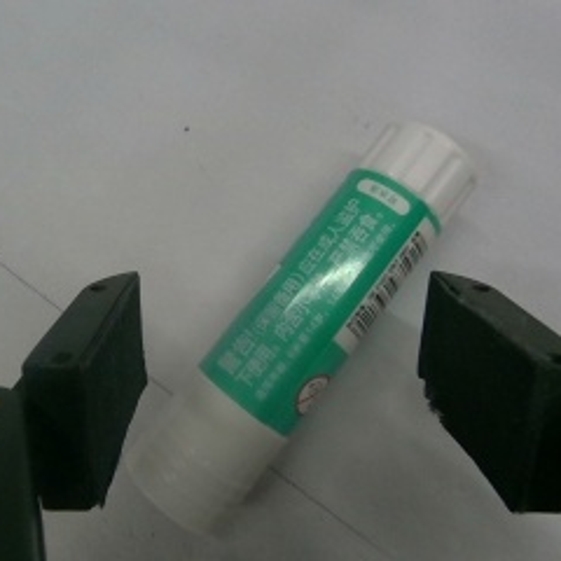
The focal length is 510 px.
Find the true width of the green glue stick at (202, 456). (Unit: inches)
It measures about 0.9 in.
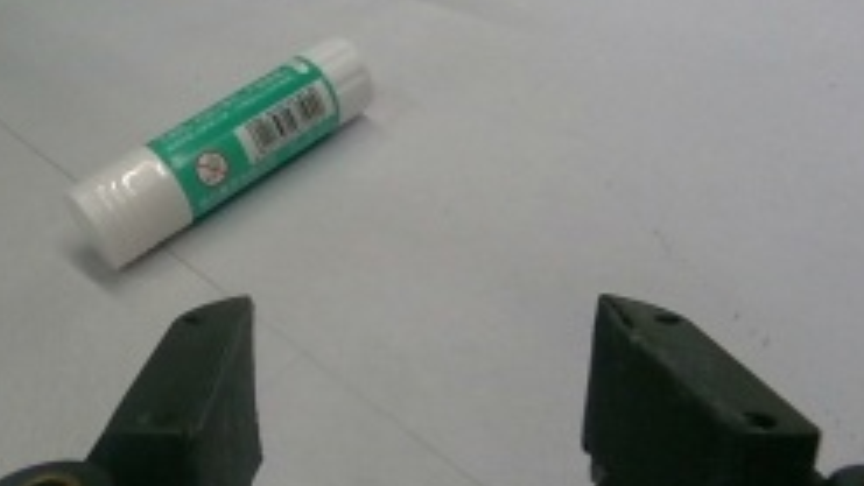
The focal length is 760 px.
Find the true width of the glue stick at (211, 159). (Unit: inches)
It measures about 0.9 in.
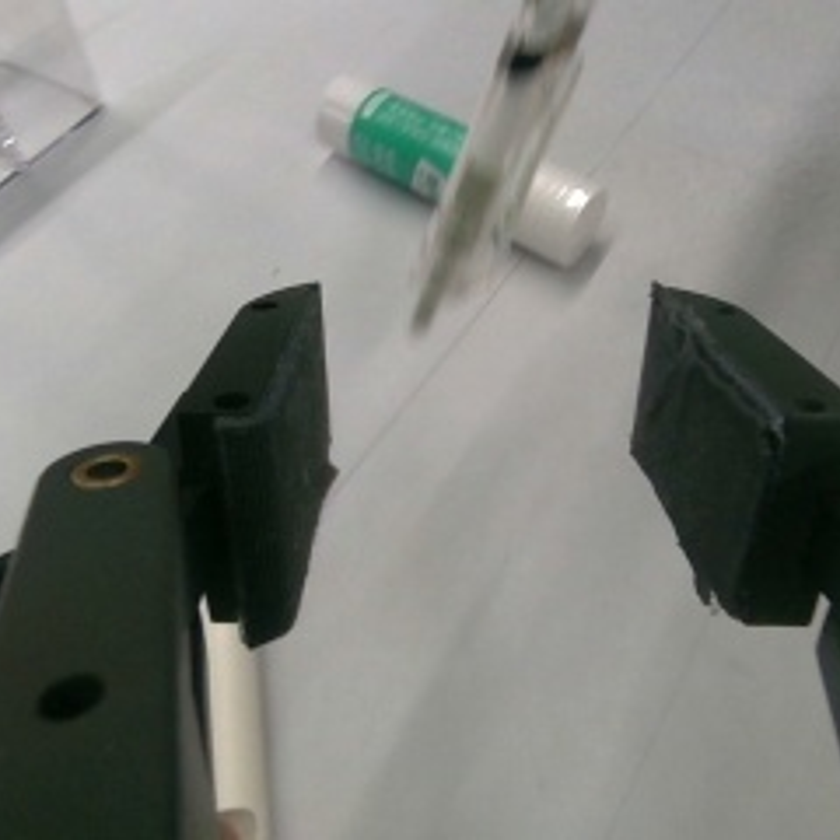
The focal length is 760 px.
Find the true width of the green label at (404, 141). (Unit: inches)
It measures about 1.0 in.
